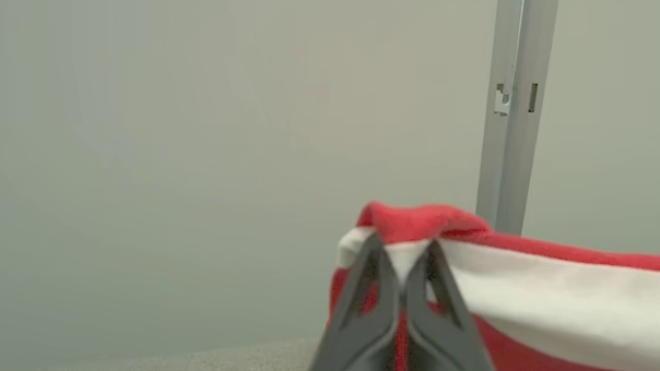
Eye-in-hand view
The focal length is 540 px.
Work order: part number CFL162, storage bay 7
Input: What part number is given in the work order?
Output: The part number is CFL162.
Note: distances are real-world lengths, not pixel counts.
Input: Quick check: how far is the point at <603, 307> from the point at <255, 244>?
Output: 21.8 inches.
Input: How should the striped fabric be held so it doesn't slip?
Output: Pinch a thick fold firmly.
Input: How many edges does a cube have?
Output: Twelve edges
Input: How far do you reckon the point at <533, 204> is from the metal post near <527, 31>?
Output: 8.7 inches.
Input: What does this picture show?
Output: A gripper is pinching red and white striped fabric in front of a pale wall with a metal post.
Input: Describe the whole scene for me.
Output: Dark gripper fingers at the bottom of the view are closed around a piece of soft fabric with red and white stripes, which stretches off to the right. Behind it is a plain pale wall with a slotted metal post running up it. A strip of grey surface shows along the bottom.
